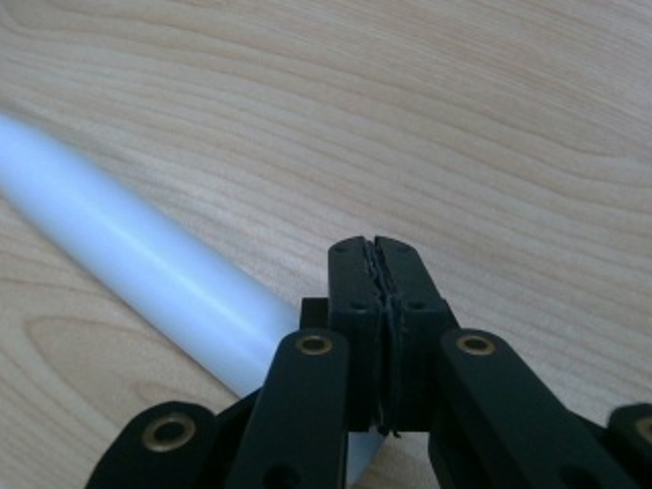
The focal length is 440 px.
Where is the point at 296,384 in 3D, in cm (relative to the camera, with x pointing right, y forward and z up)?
(-0.4, 6.2, -1.9)

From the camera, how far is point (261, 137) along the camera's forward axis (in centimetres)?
15.2

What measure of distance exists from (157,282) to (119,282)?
1.3 cm

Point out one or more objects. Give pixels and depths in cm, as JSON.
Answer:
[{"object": "wand", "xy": [121, 245], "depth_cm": 12.6}]

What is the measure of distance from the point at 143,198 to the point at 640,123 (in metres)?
0.170

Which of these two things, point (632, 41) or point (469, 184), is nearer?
point (469, 184)

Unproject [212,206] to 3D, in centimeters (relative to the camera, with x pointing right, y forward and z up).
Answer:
(-3.6, 14.2, 1.2)

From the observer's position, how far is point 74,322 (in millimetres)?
129

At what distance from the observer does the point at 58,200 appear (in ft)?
0.438

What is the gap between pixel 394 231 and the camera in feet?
0.449

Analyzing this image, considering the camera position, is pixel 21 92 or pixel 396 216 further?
pixel 21 92

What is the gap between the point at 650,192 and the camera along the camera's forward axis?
0.139 meters

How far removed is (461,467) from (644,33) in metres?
0.183

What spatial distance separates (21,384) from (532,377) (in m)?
0.130

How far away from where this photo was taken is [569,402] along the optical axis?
11.6 cm

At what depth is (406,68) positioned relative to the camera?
0.532 ft

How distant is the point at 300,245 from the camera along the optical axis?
136 millimetres

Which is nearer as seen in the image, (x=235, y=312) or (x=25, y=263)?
(x=235, y=312)
